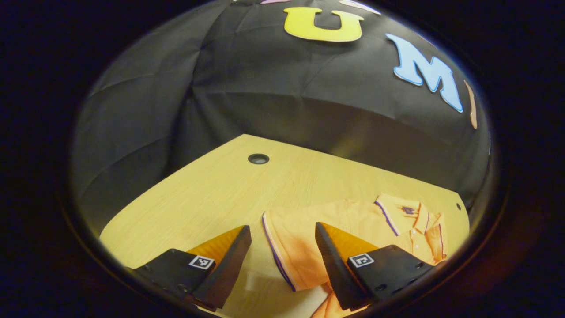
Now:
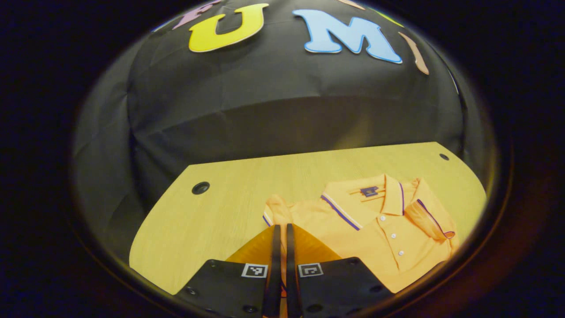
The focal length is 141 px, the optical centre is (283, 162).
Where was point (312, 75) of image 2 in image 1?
[392, 98]
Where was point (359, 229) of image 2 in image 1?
[397, 235]
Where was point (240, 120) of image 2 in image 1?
[316, 111]
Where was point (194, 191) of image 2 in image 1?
[250, 159]
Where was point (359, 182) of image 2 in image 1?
[403, 200]
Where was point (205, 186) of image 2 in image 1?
[262, 158]
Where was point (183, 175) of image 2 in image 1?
[237, 141]
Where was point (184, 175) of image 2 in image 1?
[238, 141]
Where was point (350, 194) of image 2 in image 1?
[396, 208]
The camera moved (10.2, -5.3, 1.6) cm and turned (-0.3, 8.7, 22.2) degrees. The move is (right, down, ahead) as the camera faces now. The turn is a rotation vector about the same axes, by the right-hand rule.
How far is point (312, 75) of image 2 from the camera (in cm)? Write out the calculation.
Match in image 1: (392, 98)
Lens distortion: too large to triangulate
Estimated depth ≈ 33.2 cm
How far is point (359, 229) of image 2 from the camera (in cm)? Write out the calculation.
Match in image 1: (397, 235)
Lens distortion: too large to triangulate
Estimated depth ≈ 17.2 cm
